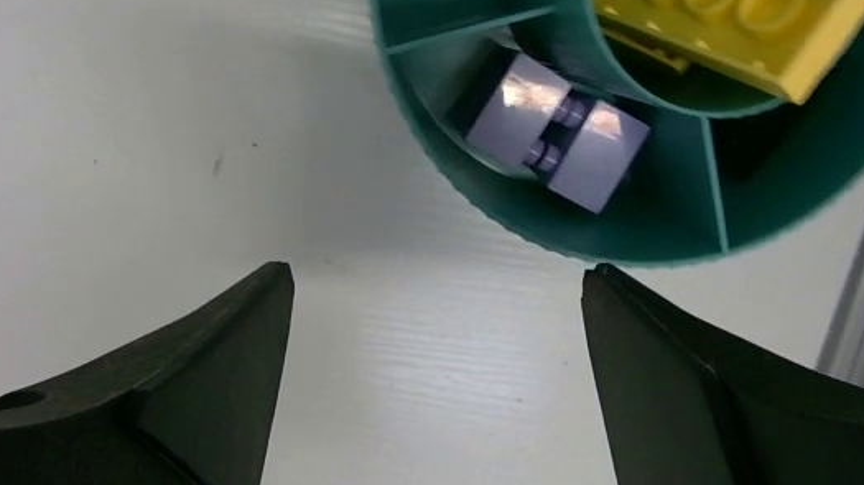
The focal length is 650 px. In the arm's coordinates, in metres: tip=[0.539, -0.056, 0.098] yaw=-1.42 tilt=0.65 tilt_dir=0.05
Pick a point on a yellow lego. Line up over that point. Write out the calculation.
Yellow lego: at (762, 4)
Where the gripper would land: (418, 178)
Error right in the picture ≈ 0.068 m
Error up in the picture ≈ 0.060 m
Picture right, in the arm's axes = (cos(yaw), sin(yaw)) = (cos(-1.42), sin(-1.42)) = (0.150, -0.989)
Picture up, in the arm's axes = (-sin(yaw), cos(yaw)) = (0.989, 0.150)
Move = error right × picture right + error up × picture up = 0.068 × (0.150, -0.989) + 0.060 × (0.989, 0.150) = (0.070, -0.058) m
Goal = tip + move = (0.539, -0.056) + (0.070, -0.058) = (0.609, -0.114) m
Distance to move = √(0.070² + (-0.058)²) = 0.091 m
Lined up already (within 0.02 m)? 0.091 ≥ 0.02, so no
